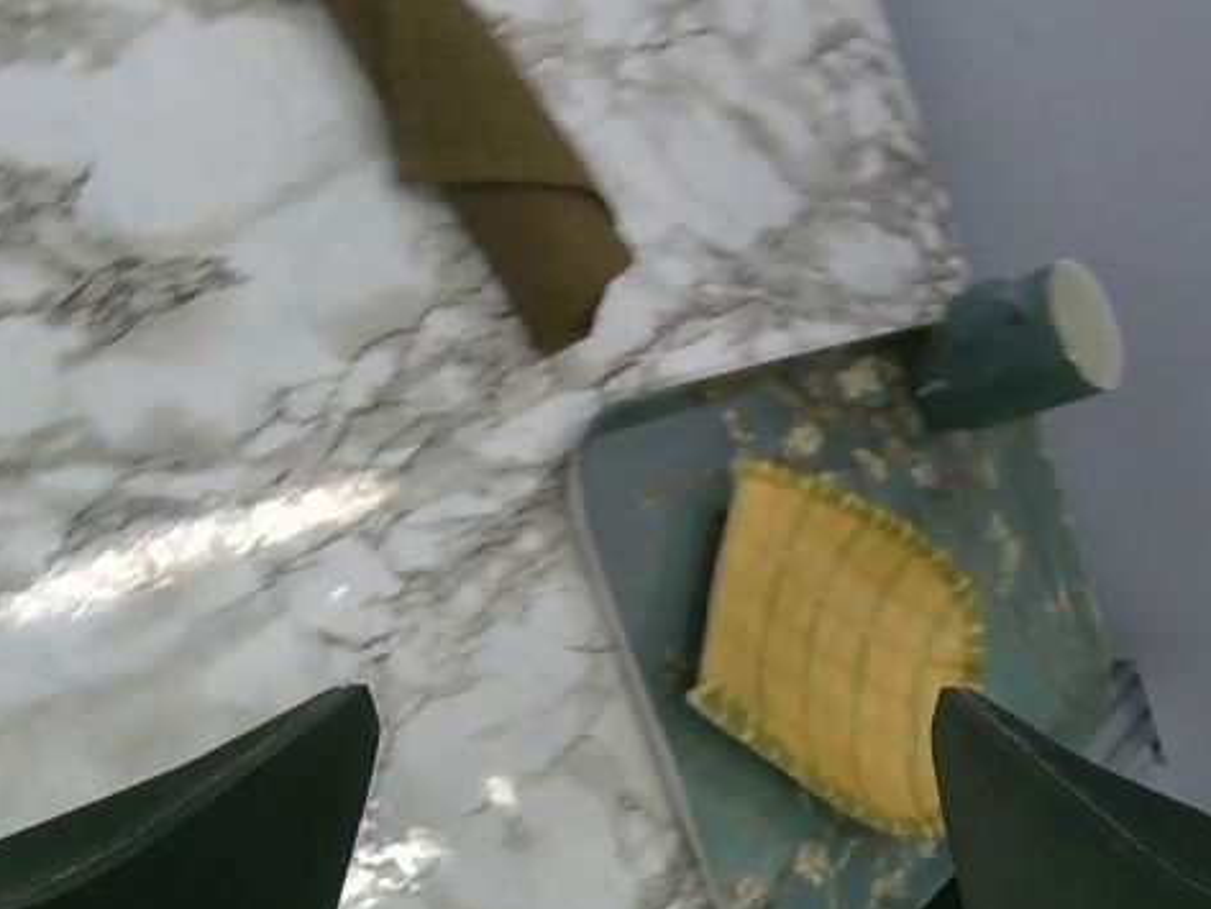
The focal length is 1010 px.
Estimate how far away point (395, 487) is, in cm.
39.4
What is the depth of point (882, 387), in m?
0.63
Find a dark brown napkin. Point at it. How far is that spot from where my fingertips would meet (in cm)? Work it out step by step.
Where the fingertips would meet: pixel (649, 710), depth ≈ 14.9 cm
Dark brown napkin: pixel (472, 134), depth ≈ 40.0 cm
Ahead = object depth − fingertip depth = 40.0 − 14.9 = 25.1 cm
Right of the fingertips ≈ -8.2 cm
Down from the fingertips ≈ -19.9 cm
Total distance = √(ahead² + right² + down²) = √(25.1² + (-8.2)² + (-19.9)²) = 33.1 cm
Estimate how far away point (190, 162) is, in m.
0.36
